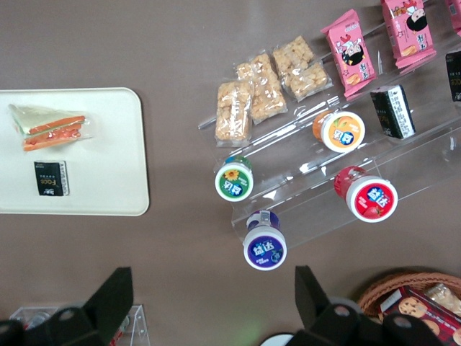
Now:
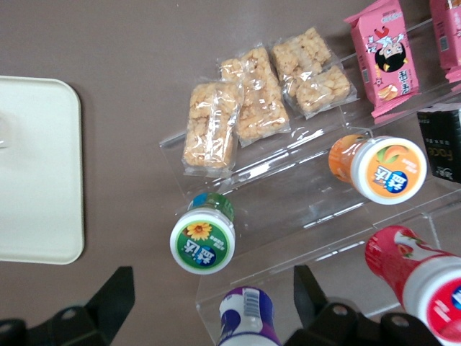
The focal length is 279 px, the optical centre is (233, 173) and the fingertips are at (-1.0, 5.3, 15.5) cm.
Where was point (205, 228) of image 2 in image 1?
[235, 173]
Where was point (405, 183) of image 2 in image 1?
[352, 138]
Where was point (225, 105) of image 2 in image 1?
[242, 97]
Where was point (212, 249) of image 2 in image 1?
[240, 185]
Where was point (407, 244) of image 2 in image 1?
[353, 174]
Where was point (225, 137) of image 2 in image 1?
[243, 118]
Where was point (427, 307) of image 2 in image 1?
[355, 201]
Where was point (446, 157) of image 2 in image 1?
[386, 121]
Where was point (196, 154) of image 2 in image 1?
[224, 132]
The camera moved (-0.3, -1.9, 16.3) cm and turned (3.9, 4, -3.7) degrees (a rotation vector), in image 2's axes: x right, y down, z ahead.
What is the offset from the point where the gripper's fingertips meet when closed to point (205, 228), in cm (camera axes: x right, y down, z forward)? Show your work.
In image 1: (235, 173)
Lens distortion: small
Corrected for the turn = (235, 173) rotated by (-3.9, -4, 3.7) degrees = (215, 192)
Shift in y = 192 − 228 = -36 px
Pixels from centre = 192 − 173 = 19 px
Depth = (focal length × move down − pixels from centre × move ahead) / shift = (279 × (-1.9) − 19 × 16.3) / (-36) = (-530.1 − 309.7) / (-36) = -839.8 / (-36) = 23.3 cm
Right of the camera = (x − centre x) × depth / focal length = (205 − 233) × 23.3 / 279 = -2.3 cm
Down from the camera = (y − centre y) × depth / focal length = (228 − 173) × 23.3 / 279 = 4.6 cm
Offset = (right, down, depth) − fingertips = (-2.3, 4.6, 23.3) − (-1.0, 5.3, 15.5) = (-1.3, -0.7, 7.8) cm
Between the fingers? no
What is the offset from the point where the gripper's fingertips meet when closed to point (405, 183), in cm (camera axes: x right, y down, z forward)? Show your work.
In image 1: (352, 138)
Lens distortion: small
Corrected for the turn = (352, 138) rotated by (-3.9, -4, 3.7) degrees = (330, 165)
Shift in x = 330 − 405 = -75 px
Pixels from centre = 330 − 233 = 97 px
Depth = (focal length × move right − pixels from centre × move ahead) / shift = (279 × (-0.3) − 97 × 16.3) / (-75) = (-83.7 − 1581.1) / (-75) = -1664.8 / (-75) = 22.2 cm
Right of the camera ≈ 13.9 cm
Down from the camera ≈ 0.8 cm
Offset = (right, down, depth) − fingertips = (13.9, 0.8, 22.2) − (-1.0, 5.3, 15.5) = (14.9, -4.5, 6.7) cm
Between the fingers? no
